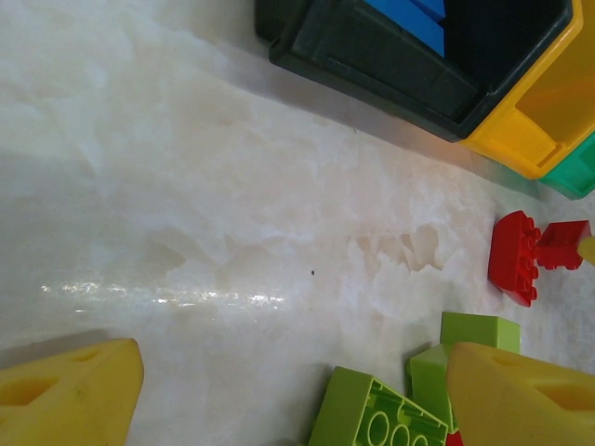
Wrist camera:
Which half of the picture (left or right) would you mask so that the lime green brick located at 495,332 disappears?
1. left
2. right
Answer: 2
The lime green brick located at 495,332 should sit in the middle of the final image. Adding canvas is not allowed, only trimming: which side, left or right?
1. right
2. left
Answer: 2
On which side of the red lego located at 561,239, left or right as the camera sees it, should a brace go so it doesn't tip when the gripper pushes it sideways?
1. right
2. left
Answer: 1
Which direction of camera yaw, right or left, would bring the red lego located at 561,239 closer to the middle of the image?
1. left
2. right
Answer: 2
